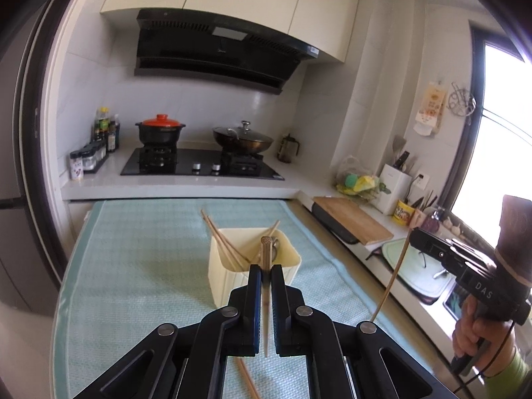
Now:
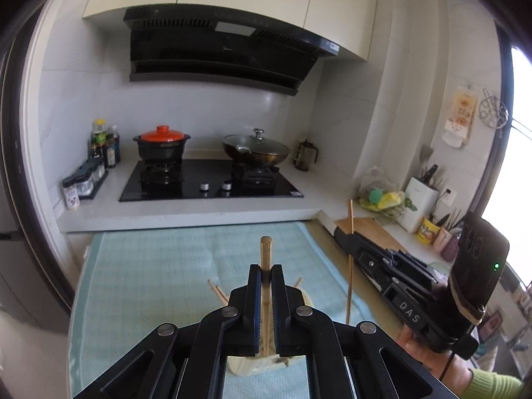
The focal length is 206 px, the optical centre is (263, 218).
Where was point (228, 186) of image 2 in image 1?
[217, 167]
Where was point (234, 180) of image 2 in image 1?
[223, 165]
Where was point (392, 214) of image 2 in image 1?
[368, 198]
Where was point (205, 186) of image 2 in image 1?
[197, 166]
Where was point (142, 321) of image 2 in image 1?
[137, 264]
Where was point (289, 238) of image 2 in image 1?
[271, 210]
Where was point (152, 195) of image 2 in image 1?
[150, 171]
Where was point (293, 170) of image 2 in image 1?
[276, 161]
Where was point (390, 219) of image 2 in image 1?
[366, 202]
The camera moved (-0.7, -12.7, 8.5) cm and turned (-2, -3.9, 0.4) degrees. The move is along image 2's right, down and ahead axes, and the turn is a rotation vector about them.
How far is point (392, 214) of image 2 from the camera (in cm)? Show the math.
Match in image 1: (368, 198)
Lens distortion: too large to triangulate
Depth by eye ≈ 86.3 cm
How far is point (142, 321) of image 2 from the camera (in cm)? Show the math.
Match in image 1: (137, 264)
Lens distortion: too large to triangulate
Depth by eye ≈ 35.3 cm
